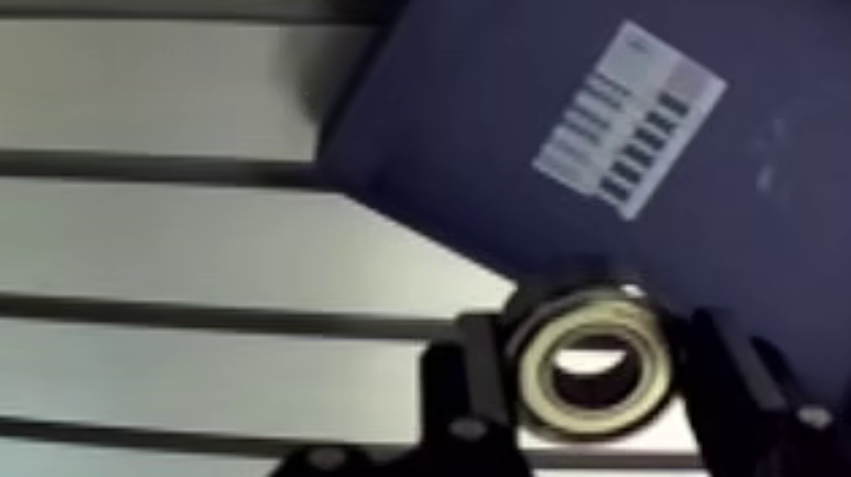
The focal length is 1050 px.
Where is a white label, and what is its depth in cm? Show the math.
Position in the image: (646, 98)
Edge pixels: (583, 196), (676, 49)
Size in the image = sqrt((676 - 583)**2 + (196 - 49)**2) = 174 px
Physical size ~ 5.0 cm
Depth = focal length * physical size / size in the image = 1050 * 5.0 / 174 = 30.2 cm
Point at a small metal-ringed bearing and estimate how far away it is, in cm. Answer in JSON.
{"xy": [594, 315], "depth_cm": 17.3}
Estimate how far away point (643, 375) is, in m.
0.18
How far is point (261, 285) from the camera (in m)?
0.32
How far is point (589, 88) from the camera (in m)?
0.29
